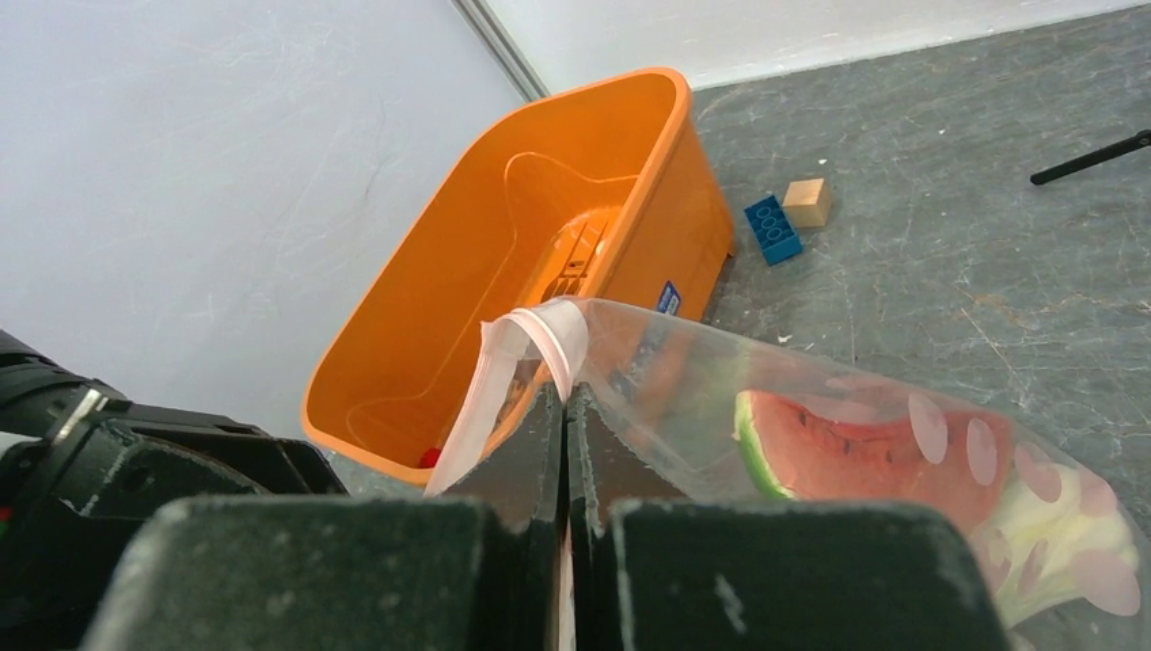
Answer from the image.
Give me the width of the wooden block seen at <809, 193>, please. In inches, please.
Maybe 1.6 inches.
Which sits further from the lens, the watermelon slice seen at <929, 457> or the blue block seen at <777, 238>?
That's the blue block.
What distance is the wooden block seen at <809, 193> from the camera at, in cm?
It's roughly 49.6 centimeters from the lens.
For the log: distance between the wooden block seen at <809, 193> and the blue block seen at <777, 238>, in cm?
I get 4.6 centimeters.
